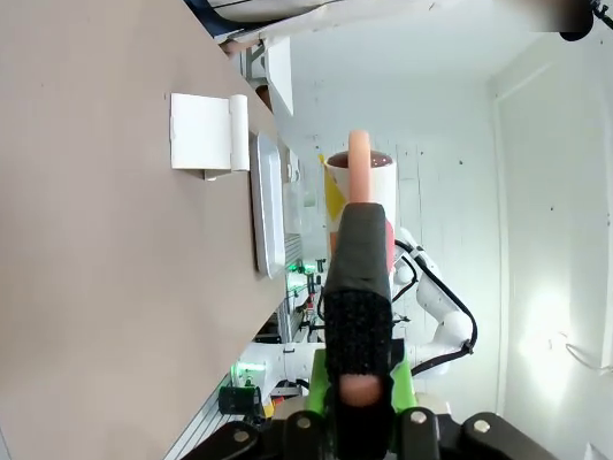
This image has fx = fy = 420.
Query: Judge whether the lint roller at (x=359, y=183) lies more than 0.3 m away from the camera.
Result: nope
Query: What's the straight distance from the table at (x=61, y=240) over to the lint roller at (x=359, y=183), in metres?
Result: 0.25 m
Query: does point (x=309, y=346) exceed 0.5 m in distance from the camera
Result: yep
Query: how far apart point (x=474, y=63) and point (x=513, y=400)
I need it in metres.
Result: 3.10 m
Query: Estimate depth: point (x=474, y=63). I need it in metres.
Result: 3.34 m
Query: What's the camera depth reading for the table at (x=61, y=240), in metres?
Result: 0.29 m
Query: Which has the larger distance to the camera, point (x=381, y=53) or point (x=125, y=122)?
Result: point (x=381, y=53)
